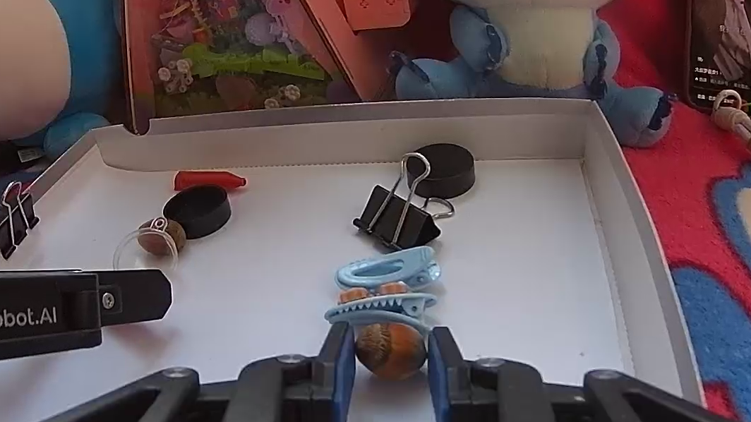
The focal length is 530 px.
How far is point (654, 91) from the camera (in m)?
0.255
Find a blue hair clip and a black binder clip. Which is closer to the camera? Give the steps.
Blue hair clip: pixel (413, 267), depth ≈ 19.1 cm
Black binder clip: pixel (389, 216), depth ≈ 22.1 cm
Comparison: 19.1 < 22.1
Closer: blue hair clip
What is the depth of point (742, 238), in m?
0.193
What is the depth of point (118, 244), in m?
0.242
